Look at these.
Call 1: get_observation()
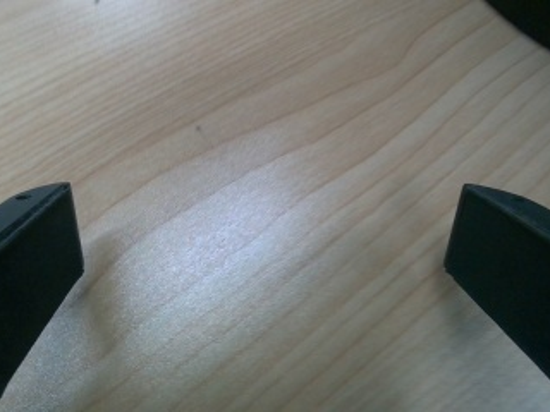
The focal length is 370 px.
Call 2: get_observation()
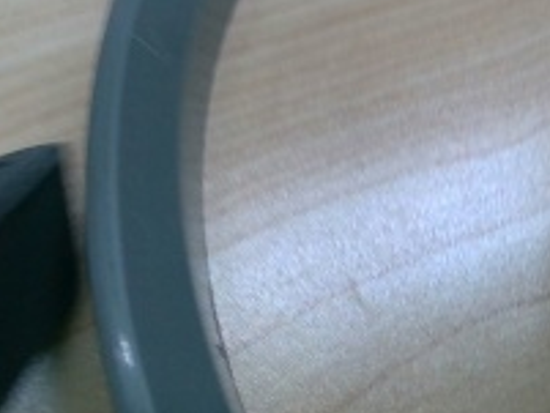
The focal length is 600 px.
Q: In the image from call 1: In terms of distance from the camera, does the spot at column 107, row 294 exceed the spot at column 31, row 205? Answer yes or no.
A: yes
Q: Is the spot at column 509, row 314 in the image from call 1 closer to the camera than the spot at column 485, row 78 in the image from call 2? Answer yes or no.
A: yes
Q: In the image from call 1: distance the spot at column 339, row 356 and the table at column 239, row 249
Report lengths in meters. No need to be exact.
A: 0.04
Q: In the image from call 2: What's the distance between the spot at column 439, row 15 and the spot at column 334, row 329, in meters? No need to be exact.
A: 0.07
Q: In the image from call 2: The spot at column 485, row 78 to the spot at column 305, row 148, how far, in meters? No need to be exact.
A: 0.04
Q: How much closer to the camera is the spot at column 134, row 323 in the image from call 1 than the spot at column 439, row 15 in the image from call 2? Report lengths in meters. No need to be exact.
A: 0.02
